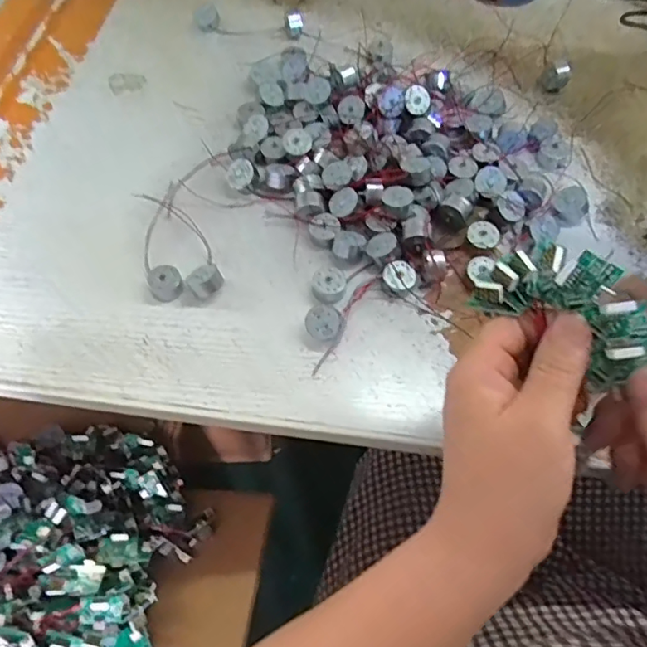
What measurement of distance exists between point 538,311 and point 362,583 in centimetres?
15.5

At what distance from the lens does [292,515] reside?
3.183 feet

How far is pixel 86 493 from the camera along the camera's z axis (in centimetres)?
47.1

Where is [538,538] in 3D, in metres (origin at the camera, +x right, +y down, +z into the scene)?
(0.086, 0.086, 0.217)

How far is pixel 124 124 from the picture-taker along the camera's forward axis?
482 mm

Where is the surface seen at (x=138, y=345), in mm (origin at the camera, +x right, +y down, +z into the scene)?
(-128, 15, 374)

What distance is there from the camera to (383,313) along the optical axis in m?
0.383

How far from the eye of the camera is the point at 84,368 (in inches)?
14.41

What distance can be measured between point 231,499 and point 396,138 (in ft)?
1.161

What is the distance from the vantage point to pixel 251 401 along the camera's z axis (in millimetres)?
352

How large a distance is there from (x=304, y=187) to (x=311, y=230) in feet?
0.121

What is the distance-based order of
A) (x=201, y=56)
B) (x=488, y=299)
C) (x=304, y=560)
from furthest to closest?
1. (x=304, y=560)
2. (x=201, y=56)
3. (x=488, y=299)

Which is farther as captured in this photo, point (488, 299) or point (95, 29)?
point (95, 29)

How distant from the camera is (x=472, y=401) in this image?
236 mm

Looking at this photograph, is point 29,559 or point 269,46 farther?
point 269,46

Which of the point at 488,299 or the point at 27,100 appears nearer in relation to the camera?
the point at 488,299

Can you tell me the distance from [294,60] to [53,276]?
11.25 inches

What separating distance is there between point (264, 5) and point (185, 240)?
1.066ft

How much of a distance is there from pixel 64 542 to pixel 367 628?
1.015ft

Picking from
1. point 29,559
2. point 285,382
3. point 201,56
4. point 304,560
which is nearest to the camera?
point 285,382

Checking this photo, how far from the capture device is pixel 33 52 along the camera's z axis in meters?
0.531

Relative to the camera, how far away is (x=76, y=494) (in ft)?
1.531

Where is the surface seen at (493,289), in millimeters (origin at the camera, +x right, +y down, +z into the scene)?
(79, -16, 252)
